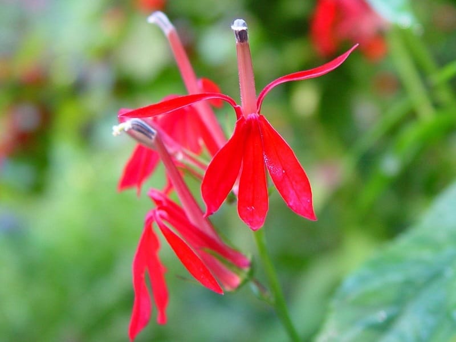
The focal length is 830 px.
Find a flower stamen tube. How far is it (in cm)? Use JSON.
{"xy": [245, 68], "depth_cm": 15.7}
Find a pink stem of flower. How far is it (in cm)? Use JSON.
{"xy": [188, 77], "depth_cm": 17.7}
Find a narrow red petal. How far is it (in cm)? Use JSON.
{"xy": [176, 104], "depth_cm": 14.8}
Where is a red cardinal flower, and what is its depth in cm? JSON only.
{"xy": [249, 146], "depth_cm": 15.1}
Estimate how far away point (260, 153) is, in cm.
15.1
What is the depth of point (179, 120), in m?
0.183
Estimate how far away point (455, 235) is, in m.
0.191
